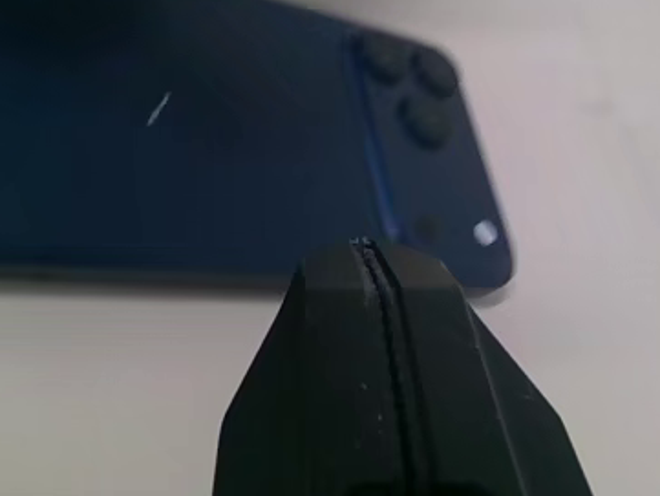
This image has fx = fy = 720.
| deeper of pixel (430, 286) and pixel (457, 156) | pixel (457, 156) |
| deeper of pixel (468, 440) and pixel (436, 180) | pixel (436, 180) |
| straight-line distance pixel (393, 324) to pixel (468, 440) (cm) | 1.4 |
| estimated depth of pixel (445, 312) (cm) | 7.2 |
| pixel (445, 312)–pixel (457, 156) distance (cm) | 13.4 |
